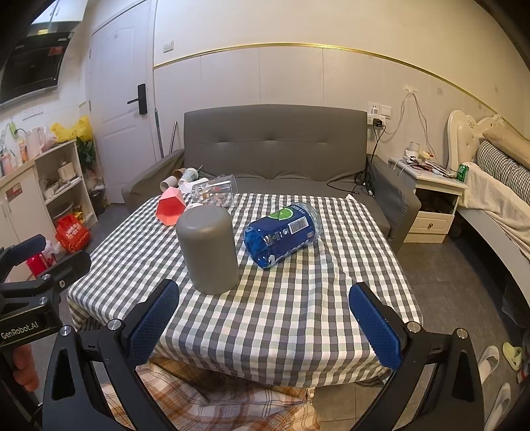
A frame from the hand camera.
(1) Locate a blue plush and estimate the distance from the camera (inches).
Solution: No blue plush in view.
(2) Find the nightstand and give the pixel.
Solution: <431, 196>
